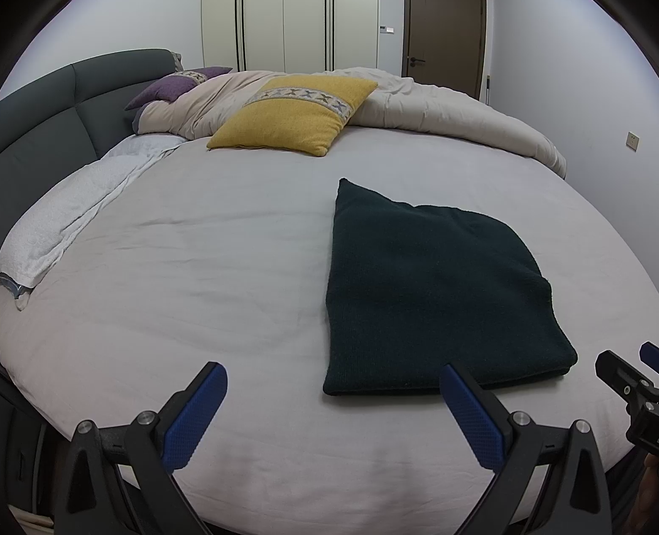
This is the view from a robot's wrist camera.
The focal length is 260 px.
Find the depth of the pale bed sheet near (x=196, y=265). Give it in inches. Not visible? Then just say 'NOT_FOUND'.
About 11.6 inches
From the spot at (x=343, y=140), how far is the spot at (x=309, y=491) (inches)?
About 30.1 inches
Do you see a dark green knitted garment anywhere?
Yes
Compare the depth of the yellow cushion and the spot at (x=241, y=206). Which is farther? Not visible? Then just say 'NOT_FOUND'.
The yellow cushion
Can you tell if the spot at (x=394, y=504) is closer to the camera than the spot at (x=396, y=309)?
Yes
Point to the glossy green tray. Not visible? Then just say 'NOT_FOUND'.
NOT_FOUND
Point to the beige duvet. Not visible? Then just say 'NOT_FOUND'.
(x=450, y=109)
